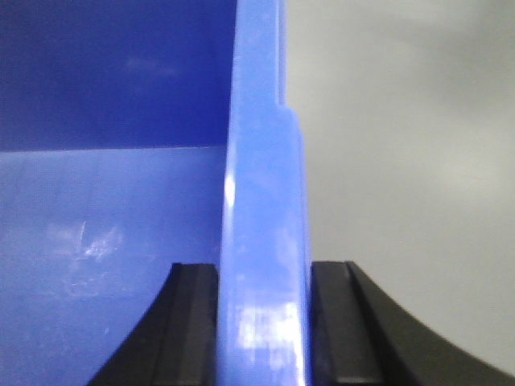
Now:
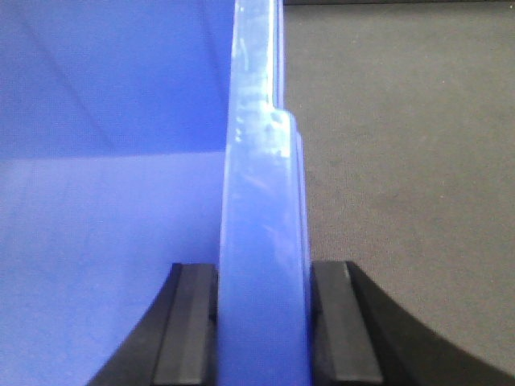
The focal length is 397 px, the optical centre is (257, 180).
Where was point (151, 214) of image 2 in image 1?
[145, 201]
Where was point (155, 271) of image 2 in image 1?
[150, 259]
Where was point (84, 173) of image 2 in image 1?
[76, 159]
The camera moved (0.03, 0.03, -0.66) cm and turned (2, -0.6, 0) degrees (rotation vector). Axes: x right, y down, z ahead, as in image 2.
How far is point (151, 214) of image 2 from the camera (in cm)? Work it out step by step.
In image 1: (145, 201)
Lens distortion: small
With the camera's turn undone = (145, 201) rotated by (-2, 0.6, 0) degrees = (149, 215)
Shift in x = 149 - 151 = -2 px, too small to triangulate
Depth ≈ 31.3 cm
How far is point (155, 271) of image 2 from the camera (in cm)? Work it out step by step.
In image 1: (150, 259)
Lens distortion: small
With the camera's turn undone = (150, 259) rotated by (-2, 0.6, 0) degrees = (154, 273)
Shift in y = 273 - 271 = 2 px, too small to triangulate
Depth ≈ 28.9 cm
